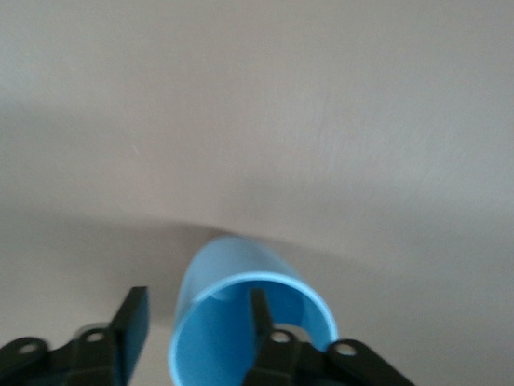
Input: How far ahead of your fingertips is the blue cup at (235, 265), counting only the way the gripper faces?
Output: 1.0 cm.
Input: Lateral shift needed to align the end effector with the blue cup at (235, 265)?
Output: Right by 1.8 cm.
